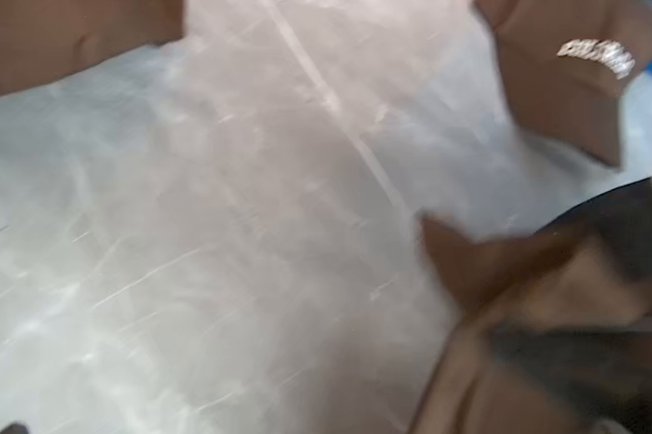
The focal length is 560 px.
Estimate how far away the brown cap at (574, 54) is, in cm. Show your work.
True span ≈ 15.5 cm
Opposite edges: (490, 27), (637, 75)
Span in pixels = √((637 − 490)² + (75 − 27)²) = 155 px
Depth = focal length × true span / span in pixels = 560 × 15.5 / 155 = 56.0 cm
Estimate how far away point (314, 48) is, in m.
0.491
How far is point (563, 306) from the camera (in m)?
0.204
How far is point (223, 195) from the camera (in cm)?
39.2
